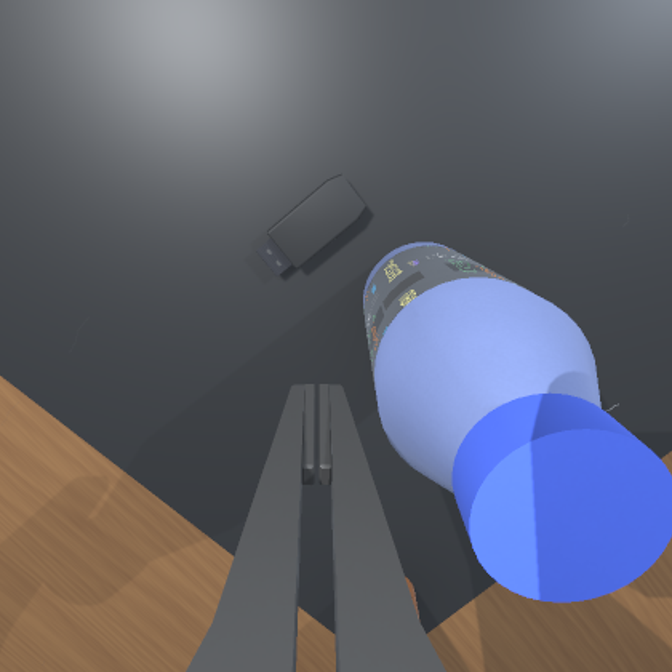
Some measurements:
Would a 5 cm advance of the TCP along its approach vector fall short of the spot at (x=119, y=434)?

Yes

Would a 30 cm advance of the TCP along its approach vector fall short of the spot at (x=50, y=287)?

No

How far are you from the bottle at (x=532, y=455)? Measure from the fingertips. No need to be exact.

6 cm

lateral delta fingertips to the spot at (x=119, y=434)
No need to be exact.

Left by 10 cm

What direction, left or right, puts the gripper in line with the spot at (x=50, y=287)?

Left

